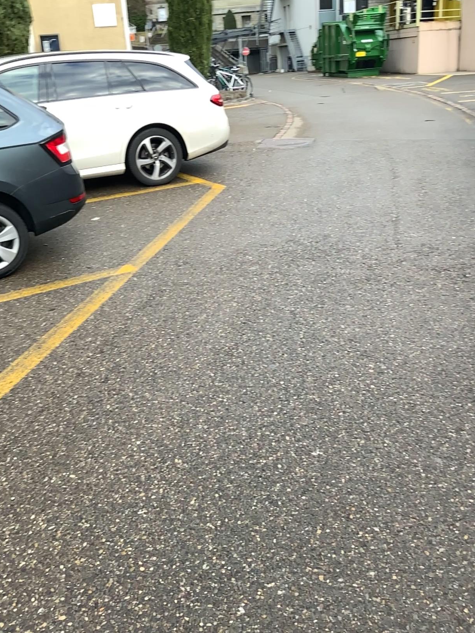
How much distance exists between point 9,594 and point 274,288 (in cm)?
263

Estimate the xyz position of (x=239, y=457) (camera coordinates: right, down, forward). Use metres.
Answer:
(0.01, 0.57, 2.54)

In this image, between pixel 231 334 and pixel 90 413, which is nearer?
pixel 90 413

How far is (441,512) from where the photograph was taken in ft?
7.20

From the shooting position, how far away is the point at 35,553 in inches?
83.1

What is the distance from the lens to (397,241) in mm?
4793

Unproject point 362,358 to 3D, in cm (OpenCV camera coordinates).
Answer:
(65, 22, 324)

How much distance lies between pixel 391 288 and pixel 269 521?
224 cm

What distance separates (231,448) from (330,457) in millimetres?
408

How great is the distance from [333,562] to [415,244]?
319cm

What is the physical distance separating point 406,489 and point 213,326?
168 centimetres

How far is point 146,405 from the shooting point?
294 centimetres

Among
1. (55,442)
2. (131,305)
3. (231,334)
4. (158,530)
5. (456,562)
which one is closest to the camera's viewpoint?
(456,562)

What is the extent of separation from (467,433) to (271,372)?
38.6 inches

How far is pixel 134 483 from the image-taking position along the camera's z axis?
2417 millimetres

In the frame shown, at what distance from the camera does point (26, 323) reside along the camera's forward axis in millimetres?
3869

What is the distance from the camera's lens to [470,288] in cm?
398

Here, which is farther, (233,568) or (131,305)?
(131,305)

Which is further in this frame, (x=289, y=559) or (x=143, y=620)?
(x=289, y=559)

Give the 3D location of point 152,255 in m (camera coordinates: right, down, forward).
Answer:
(-0.68, -0.48, 4.92)

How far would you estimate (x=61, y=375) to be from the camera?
3234 mm

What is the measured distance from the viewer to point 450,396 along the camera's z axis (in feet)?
9.43

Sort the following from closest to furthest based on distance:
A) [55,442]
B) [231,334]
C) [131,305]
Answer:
[55,442], [231,334], [131,305]
